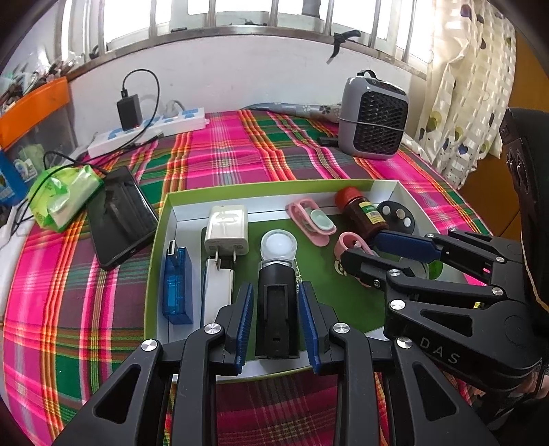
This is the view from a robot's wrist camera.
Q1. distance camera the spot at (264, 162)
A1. 265 millimetres.

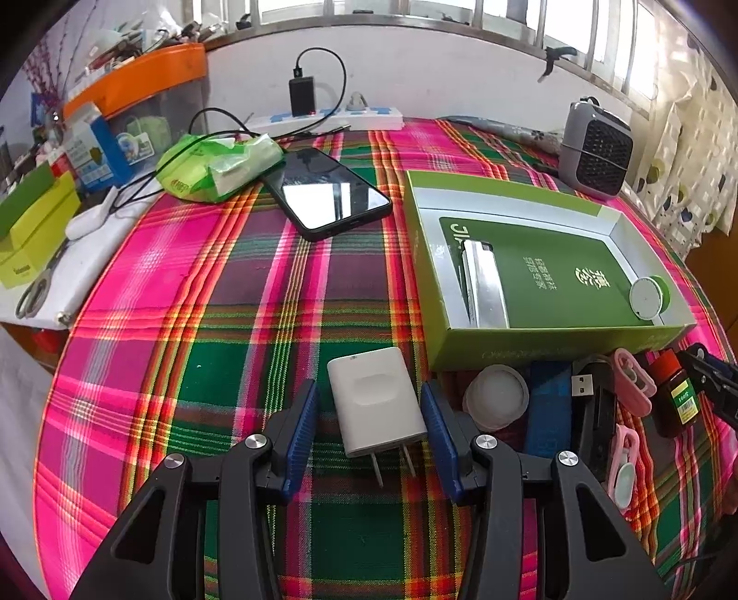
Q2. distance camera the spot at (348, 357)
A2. 116 millimetres.

